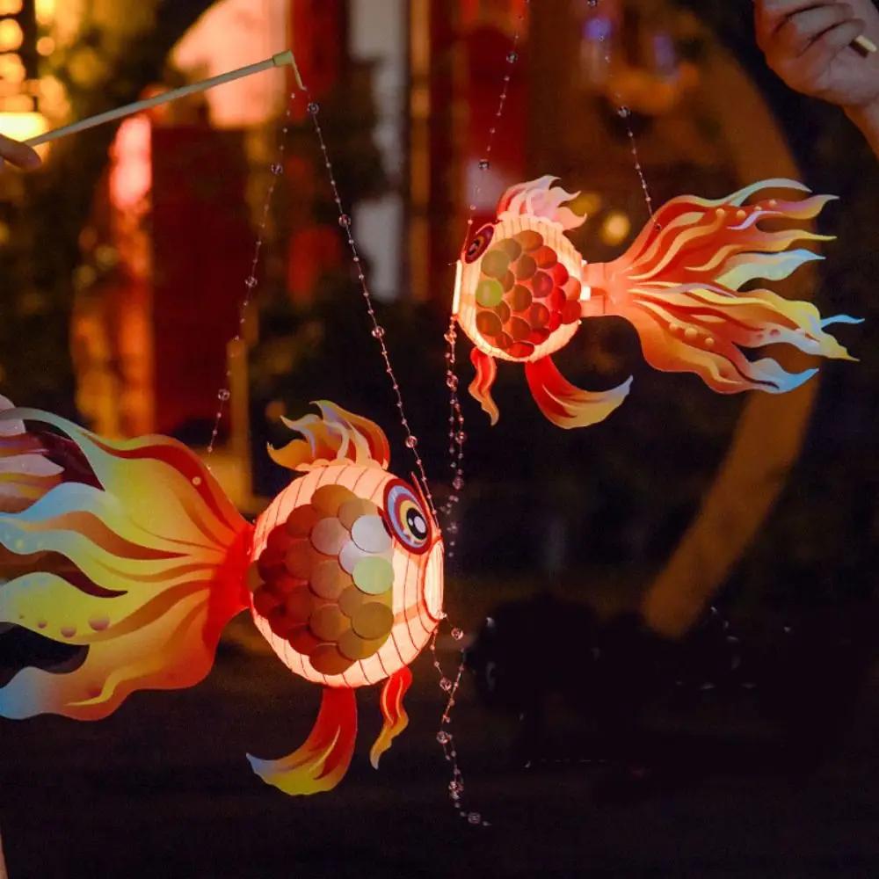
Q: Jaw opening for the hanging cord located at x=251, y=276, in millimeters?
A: 8 millimeters
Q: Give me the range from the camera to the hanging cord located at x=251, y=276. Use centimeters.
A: Estimated at 180.2 centimeters.
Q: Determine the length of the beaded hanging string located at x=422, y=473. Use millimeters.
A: Roughly 763 millimeters.
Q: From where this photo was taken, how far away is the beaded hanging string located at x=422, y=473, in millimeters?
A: It's roughly 1755 millimeters from the lens.
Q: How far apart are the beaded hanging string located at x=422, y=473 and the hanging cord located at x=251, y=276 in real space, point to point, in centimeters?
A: 27.6 centimeters or so.
